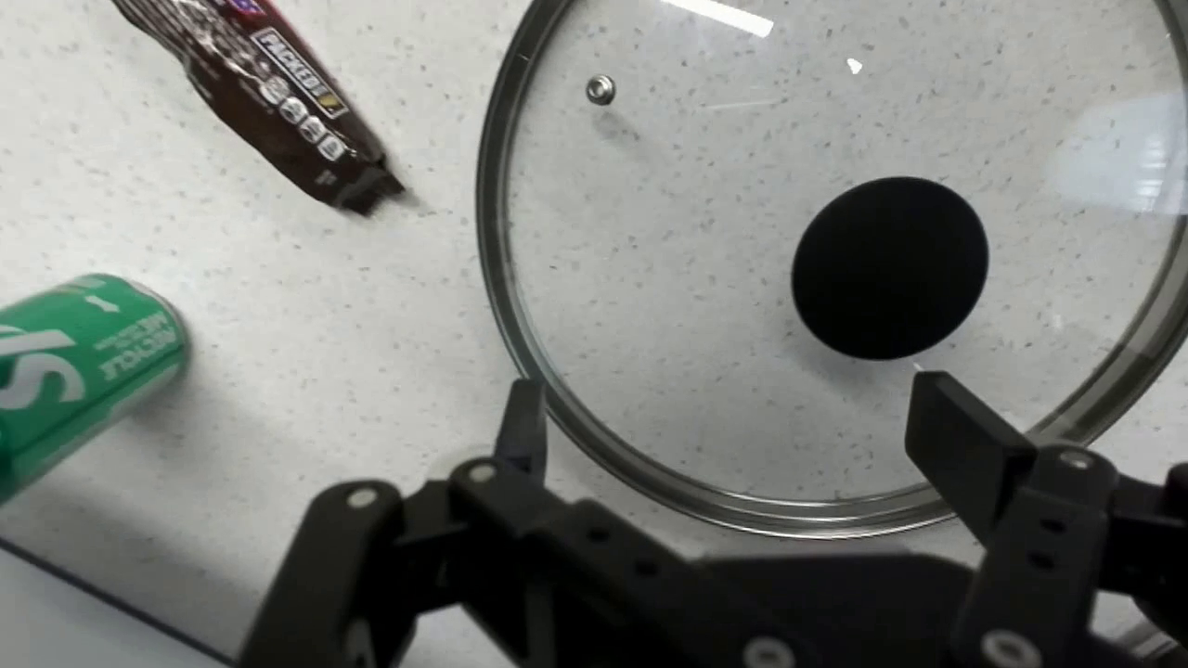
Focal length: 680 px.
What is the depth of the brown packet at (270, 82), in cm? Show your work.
True span ≈ 4.0 cm
Opposite edges: (226, 125), (308, 47)
Apparent span = √((308 - 226)² + (125 - 47)²) = 113 px
Depth = focal length × true span / apparent span = 680 × 4.0 / 113 = 24.1 cm
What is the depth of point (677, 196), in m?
0.27
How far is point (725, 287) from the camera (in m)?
0.28
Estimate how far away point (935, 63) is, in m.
0.24
